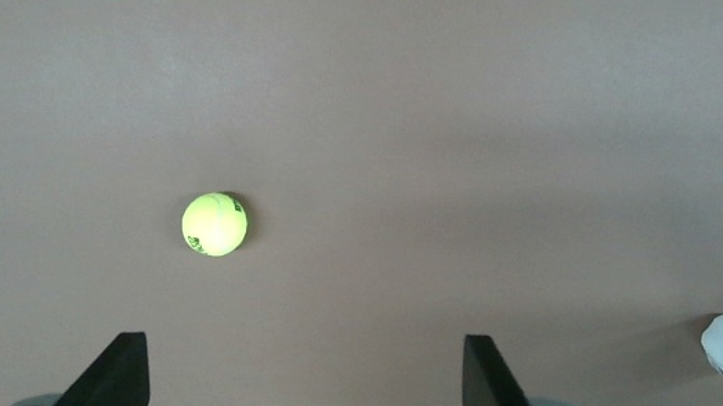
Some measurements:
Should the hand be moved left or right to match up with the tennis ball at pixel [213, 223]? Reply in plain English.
I'd say left.

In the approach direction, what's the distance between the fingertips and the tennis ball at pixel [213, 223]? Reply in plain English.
The tennis ball at pixel [213, 223]: 39.0 centimetres.

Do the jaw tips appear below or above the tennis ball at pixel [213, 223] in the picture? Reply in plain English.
In the picture, the jaw tips are below the tennis ball at pixel [213, 223].

